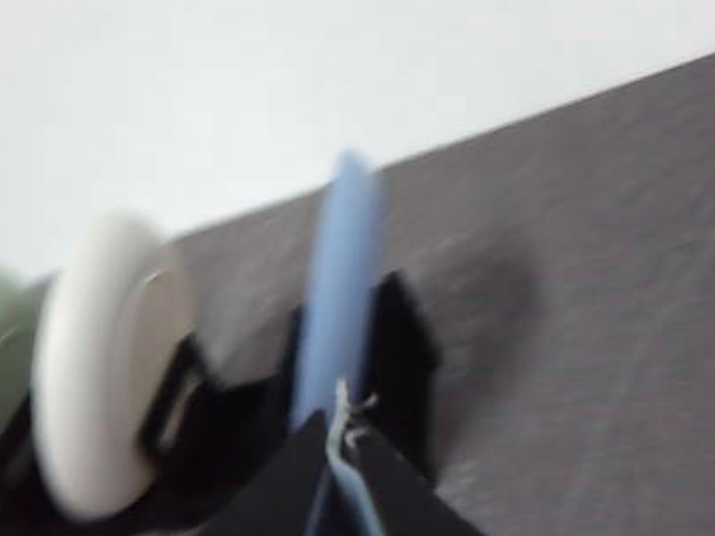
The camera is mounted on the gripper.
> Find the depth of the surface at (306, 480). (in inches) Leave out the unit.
4.0
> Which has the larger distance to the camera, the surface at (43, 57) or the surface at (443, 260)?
surface at (43, 57)
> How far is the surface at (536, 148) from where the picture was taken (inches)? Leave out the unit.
28.6
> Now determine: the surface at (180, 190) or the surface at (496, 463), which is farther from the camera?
surface at (180, 190)
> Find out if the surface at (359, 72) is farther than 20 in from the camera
yes
